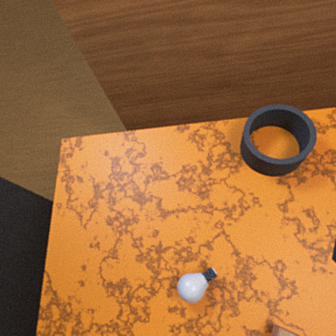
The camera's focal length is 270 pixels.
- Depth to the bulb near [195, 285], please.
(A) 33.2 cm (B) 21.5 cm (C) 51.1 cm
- A
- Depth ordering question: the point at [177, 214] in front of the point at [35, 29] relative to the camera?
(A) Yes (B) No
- A
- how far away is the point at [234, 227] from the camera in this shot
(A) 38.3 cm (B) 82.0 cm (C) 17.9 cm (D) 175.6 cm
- A
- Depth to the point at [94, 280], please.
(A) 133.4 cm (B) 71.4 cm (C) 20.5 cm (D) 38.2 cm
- D
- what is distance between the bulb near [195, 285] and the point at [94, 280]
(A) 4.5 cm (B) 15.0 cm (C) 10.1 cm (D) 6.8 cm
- B
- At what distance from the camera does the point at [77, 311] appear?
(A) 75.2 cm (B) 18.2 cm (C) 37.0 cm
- C
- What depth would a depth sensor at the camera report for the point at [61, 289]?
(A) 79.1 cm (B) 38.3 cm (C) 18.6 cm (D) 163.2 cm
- B
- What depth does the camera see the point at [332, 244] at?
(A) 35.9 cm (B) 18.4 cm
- A
